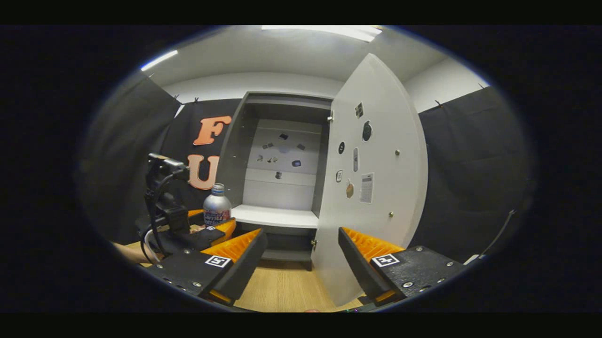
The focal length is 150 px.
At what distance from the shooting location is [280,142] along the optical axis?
0.82 meters

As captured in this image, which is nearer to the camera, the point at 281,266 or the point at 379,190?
the point at 379,190

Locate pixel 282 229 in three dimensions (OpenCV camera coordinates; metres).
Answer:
(-0.115, 0.383, 0.823)

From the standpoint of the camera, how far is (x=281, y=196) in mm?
789

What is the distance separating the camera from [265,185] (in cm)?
78.5

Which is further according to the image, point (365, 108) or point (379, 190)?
point (365, 108)

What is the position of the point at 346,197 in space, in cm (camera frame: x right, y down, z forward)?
(9.6, 6.0, 30.5)

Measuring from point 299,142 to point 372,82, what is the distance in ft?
2.06

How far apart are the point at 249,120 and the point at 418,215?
74.2 cm

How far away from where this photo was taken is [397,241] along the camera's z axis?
124 millimetres

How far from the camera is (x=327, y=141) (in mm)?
621

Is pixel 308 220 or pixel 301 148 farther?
pixel 301 148

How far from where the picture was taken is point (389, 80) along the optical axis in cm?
16.3

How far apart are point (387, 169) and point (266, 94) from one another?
0.63 metres

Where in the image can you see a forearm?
(129, 253)

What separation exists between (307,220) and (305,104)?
55.9cm

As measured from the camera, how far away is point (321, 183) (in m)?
0.62

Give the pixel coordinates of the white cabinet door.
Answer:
(376, 187)

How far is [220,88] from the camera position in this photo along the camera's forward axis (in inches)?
50.27
